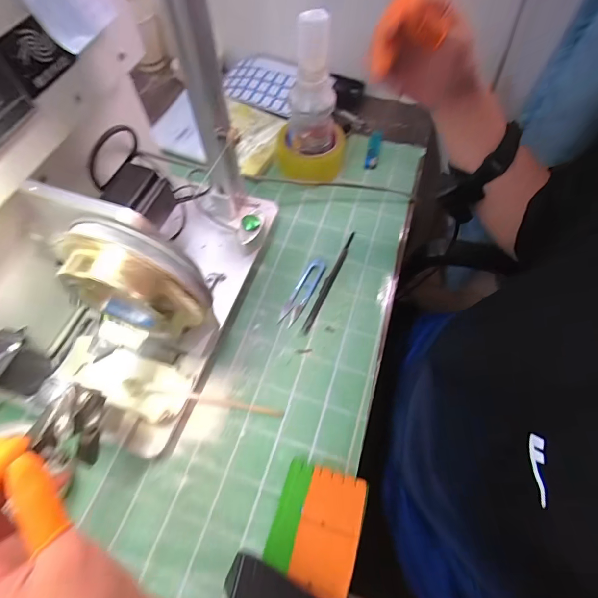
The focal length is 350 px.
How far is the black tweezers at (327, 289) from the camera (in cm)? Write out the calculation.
Edge pixels: (353, 232), (303, 333)
Real size across the view ≈ 14.9 cm
Apparent size = sqrt((353 - 303)^2 + (333 - 232)^2) = 113 px
Depth = focal length * real size / apparent size = 350 * 14.9 / 113 = 46.2 cm
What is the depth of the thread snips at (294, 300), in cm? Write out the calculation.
Edge pixels: (317, 259), (279, 324)
Real size across the view ≈ 9.7 cm
Apparent size = sqrt((317 - 279)^2 + (324 - 259)^2) = 75 px
Depth = focal length * real size / apparent size = 350 * 9.7 / 75 = 45.3 cm
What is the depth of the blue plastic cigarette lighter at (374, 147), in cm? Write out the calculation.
Edge pixels: (377, 131), (369, 169)
Real size across the view ≈ 6.4 cm
Apparent size = sqrt((377 - 369)^2 + (169 - 131)^2) = 39 px
Depth = focal length * real size / apparent size = 350 * 6.4 / 39 = 57.4 cm
